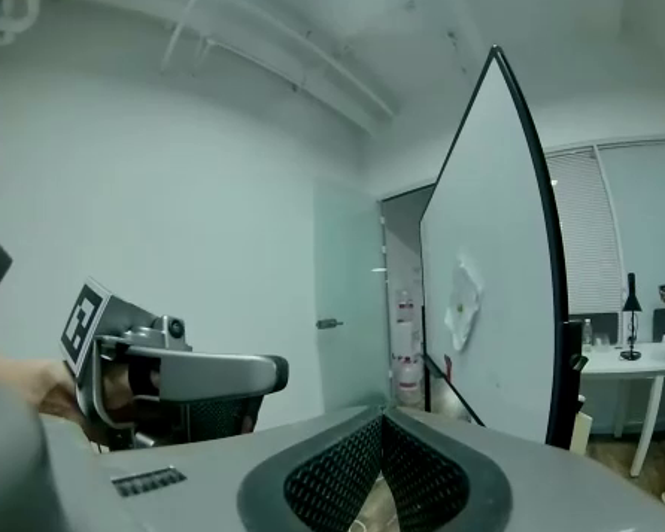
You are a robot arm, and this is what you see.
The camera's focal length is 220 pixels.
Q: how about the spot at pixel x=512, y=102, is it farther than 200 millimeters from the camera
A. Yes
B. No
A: A
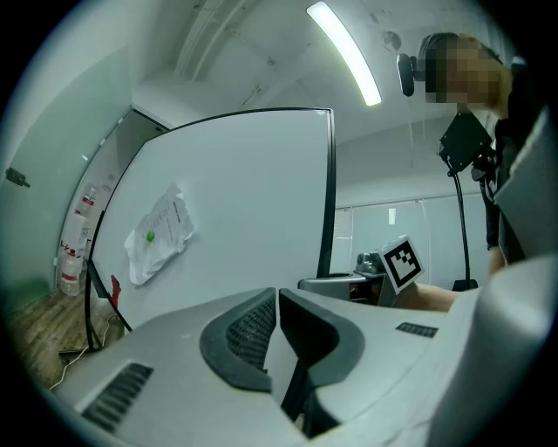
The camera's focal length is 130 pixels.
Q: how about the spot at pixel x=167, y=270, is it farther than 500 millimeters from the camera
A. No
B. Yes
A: A
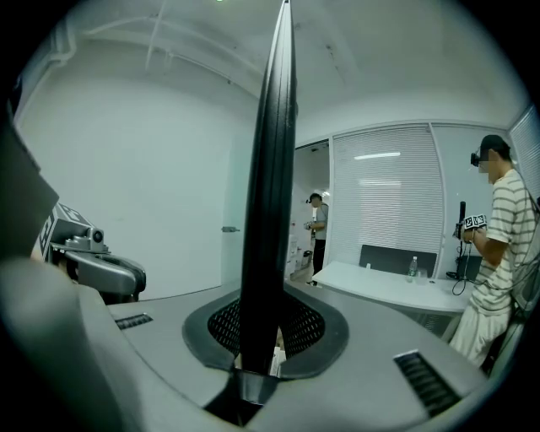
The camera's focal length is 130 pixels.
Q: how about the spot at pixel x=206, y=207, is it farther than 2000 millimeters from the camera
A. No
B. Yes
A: A
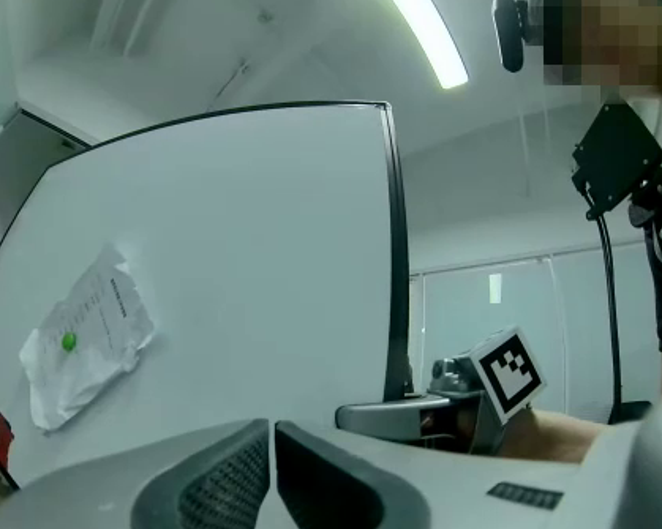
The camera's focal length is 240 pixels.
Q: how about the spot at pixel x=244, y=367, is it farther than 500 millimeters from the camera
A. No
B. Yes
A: A
